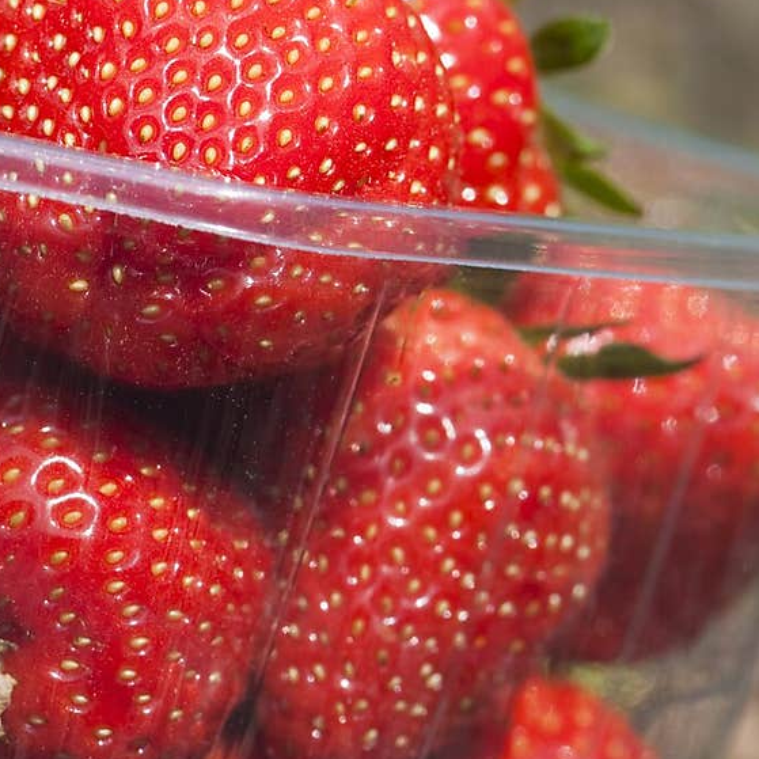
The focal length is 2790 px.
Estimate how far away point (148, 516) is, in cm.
20.9
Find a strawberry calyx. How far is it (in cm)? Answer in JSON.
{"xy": [545, 46], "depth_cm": 24.5}
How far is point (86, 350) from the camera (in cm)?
20.7
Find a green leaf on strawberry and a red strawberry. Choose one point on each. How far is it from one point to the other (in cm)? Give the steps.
Green leaf on strawberry: at (618, 361), depth ≈ 22.4 cm
Red strawberry: at (202, 101), depth ≈ 20.5 cm
Difference across the image ≈ 3.9 cm
Depth difference = 22.4 - 20.5 = 1.9 cm
Straight-line distance = √(difference across the image² + depth difference²) = √(3.9² + 1.9²) = 4.3 cm
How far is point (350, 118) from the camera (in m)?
0.21
